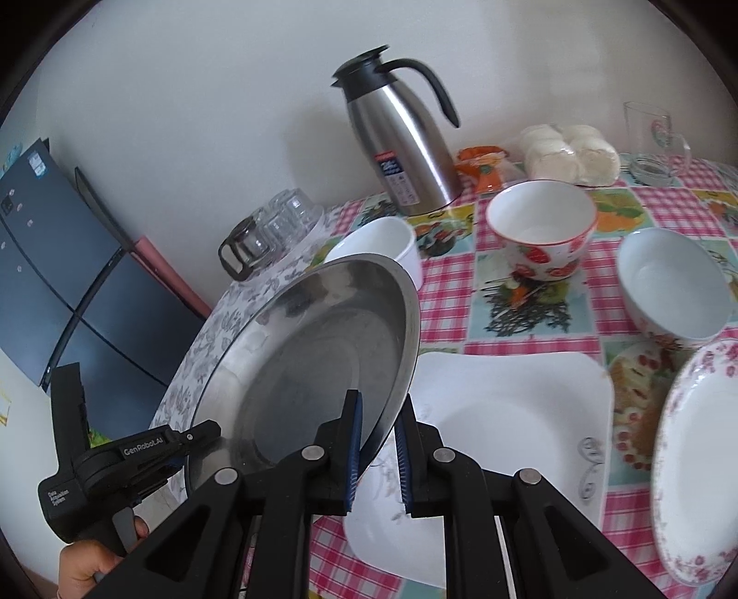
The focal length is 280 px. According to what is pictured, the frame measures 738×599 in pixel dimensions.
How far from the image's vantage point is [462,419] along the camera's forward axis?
0.199 m

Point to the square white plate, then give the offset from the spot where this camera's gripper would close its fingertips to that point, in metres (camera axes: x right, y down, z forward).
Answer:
(508, 415), offset (0.096, 0.029, 0.053)

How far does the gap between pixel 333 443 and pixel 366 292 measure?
0.140m

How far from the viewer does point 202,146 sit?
0.598 m

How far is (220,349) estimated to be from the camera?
491 mm

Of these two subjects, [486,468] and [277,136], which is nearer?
[486,468]

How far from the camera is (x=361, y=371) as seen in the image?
17.7cm

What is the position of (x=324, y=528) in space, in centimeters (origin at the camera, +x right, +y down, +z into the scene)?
(-4.1, 17.1, 19.1)

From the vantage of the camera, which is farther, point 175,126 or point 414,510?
point 175,126

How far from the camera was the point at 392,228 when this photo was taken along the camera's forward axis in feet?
1.076

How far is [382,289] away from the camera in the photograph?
7.76 inches

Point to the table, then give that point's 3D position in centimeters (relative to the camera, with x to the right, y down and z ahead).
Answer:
[461,318], at (8.5, -0.7, 26.8)

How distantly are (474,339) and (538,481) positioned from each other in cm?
19.2

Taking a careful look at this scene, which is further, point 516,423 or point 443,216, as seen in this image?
point 443,216

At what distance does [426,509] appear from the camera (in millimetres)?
66

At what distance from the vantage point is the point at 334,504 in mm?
66

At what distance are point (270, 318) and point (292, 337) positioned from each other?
3.2cm

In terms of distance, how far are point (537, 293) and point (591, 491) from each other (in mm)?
184

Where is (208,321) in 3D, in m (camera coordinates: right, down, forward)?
(-0.409, -0.010, 0.617)
